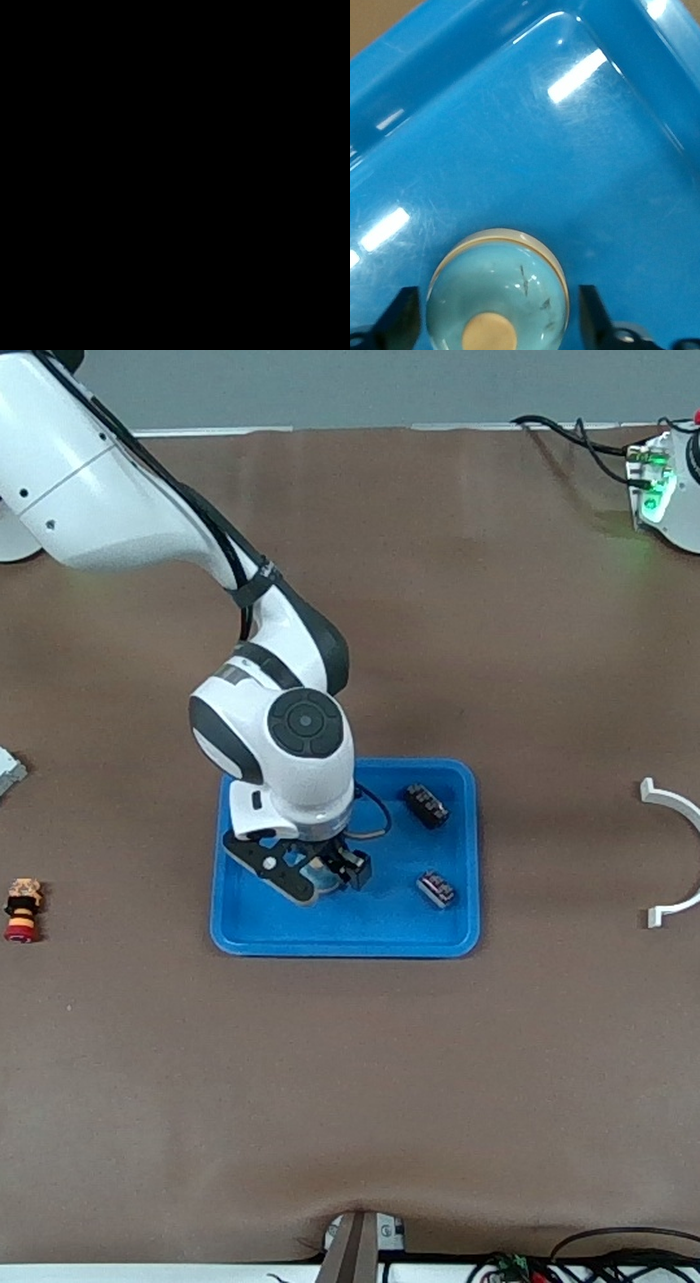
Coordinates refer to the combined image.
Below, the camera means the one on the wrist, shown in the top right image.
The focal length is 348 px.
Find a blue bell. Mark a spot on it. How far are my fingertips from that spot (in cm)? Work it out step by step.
Where the fingertips would meet: pixel (498, 298), depth ≈ 16.4 cm
Blue bell: pixel (498, 306), depth ≈ 13.0 cm
Ahead = object depth - fingertip depth = 13.0 - 16.4 = -3.4 cm
Right of the fingertips ≈ 0.2 cm
Down from the fingertips ≈ -0.9 cm
Straight-line distance = √(ahead² + right² + down²) = √((-3.4)² + 0.2² + (-0.9)²) = 3.5 cm
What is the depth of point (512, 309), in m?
0.130
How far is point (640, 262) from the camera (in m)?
0.165
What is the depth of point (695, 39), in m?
0.133
